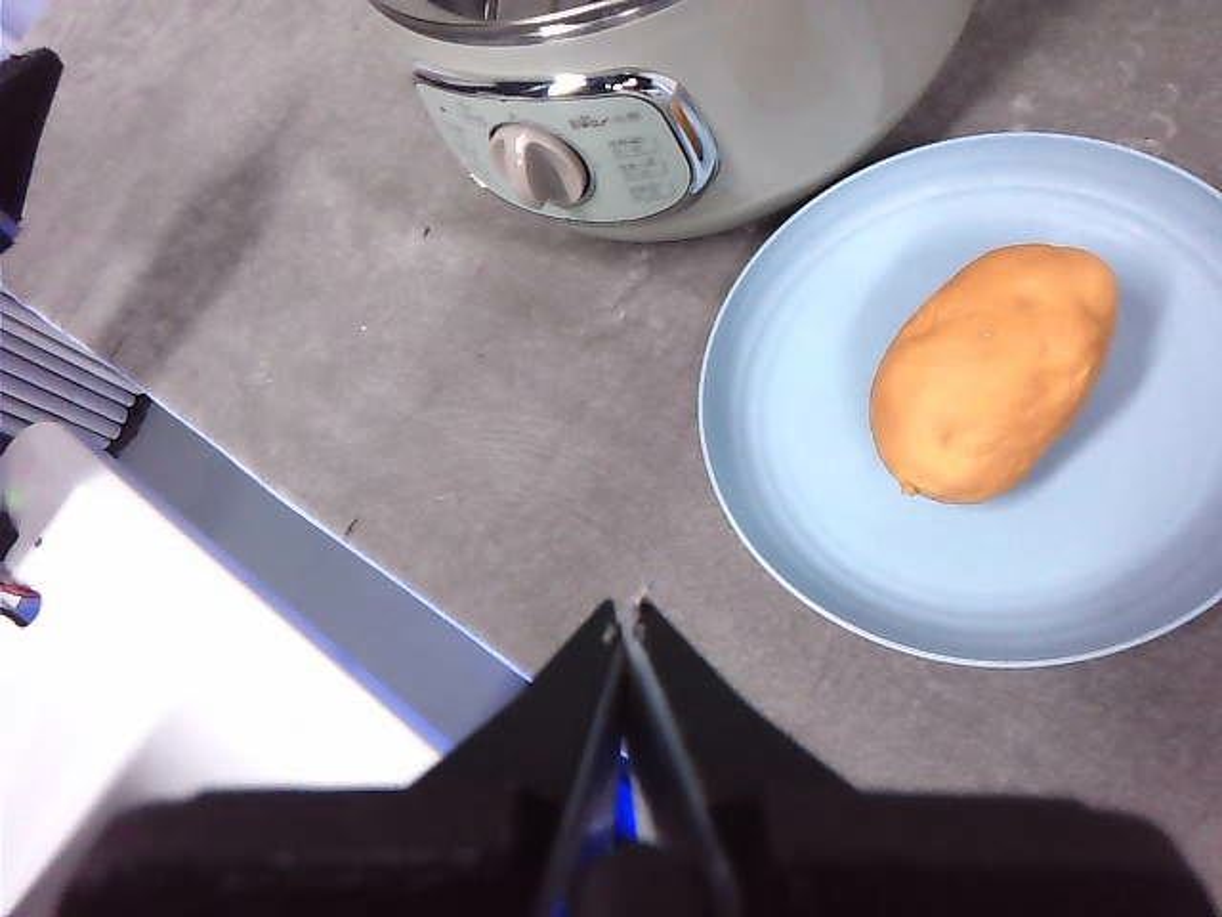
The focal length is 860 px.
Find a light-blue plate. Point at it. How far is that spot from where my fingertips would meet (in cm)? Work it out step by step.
Where the fingertips would meet: at (625, 621), depth ~ 13.4 cm
Light-blue plate: at (1096, 554), depth ~ 28.7 cm
Ahead = object depth - fingertip depth = 28.7 - 13.4 = 15.3 cm
Right of the fingertips ~ 15.6 cm
Down from the fingertips ~ 0.7 cm
Total distance = sqrt(ahead**2 + right**2 + down**2) = sqrt(15.3**2 + 15.6**2 + 0.7**2) = 21.9 cm
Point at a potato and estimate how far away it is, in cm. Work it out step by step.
Position in the image: (995, 363)
Edges: (899, 478), (1091, 253)
Size in the image = sqrt((1091 - 899)**2 + (478 - 253)**2) = 296 px
Physical size ~ 9.3 cm
Depth = focal length * physical size / size in the image = 860 * 9.3 / 296 = 27.0 cm
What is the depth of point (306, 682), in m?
0.382
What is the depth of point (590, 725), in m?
0.093
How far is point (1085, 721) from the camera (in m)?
0.277
